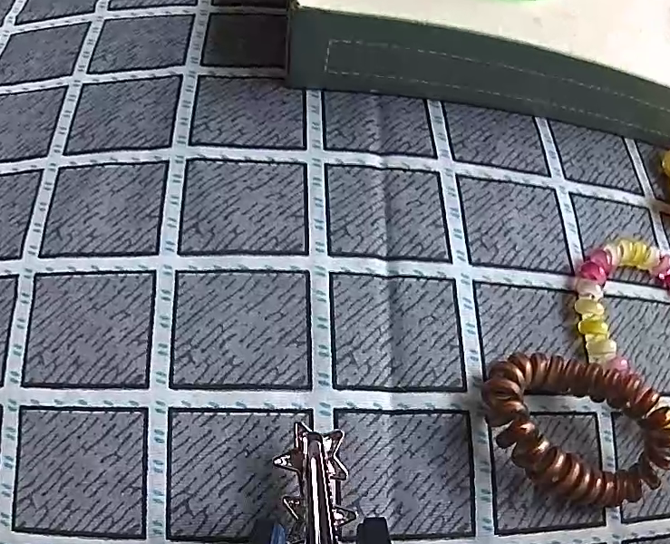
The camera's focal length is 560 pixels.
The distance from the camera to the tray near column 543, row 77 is 180 mm.
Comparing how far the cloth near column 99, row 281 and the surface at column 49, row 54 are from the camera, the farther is the surface at column 49, row 54.
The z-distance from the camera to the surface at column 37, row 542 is 115 mm.
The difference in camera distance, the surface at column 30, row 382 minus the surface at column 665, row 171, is -65 mm.
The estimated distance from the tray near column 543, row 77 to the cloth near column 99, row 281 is 159 mm.
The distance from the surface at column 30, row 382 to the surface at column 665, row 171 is 238 mm.
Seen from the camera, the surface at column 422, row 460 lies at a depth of 139 mm.
